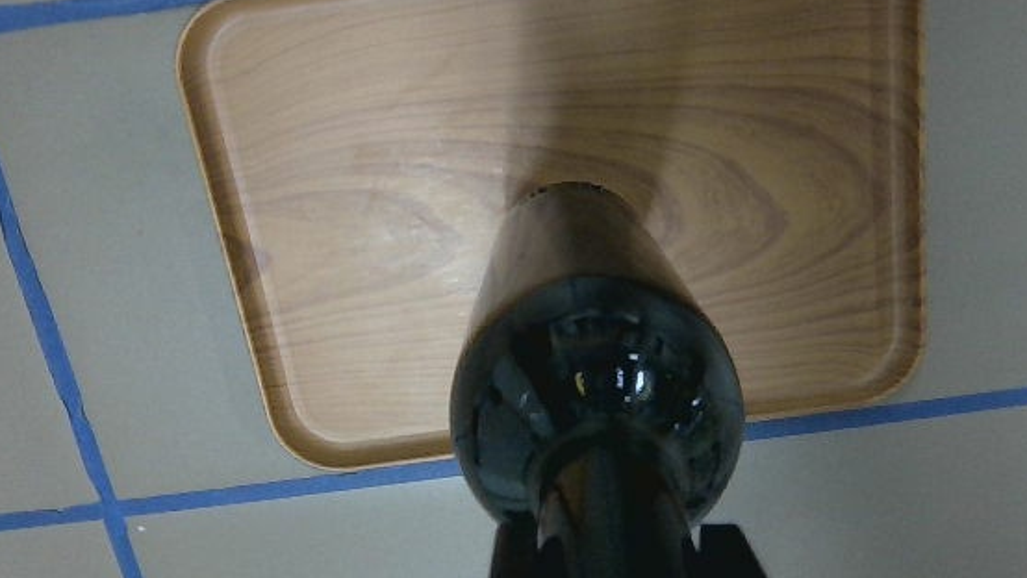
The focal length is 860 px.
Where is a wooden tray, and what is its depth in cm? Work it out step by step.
Location: (722, 71)
Edges: (224, 240), (918, 146)
Apparent size = √((918 - 224)² + (240 - 146)²) = 700 px
Physical size ≈ 31.2 cm
Distance = focal length × physical size / apparent size = 860 × 31.2 / 700 = 38.3 cm
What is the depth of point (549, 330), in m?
0.202
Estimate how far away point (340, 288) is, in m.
0.396
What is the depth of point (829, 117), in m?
0.373
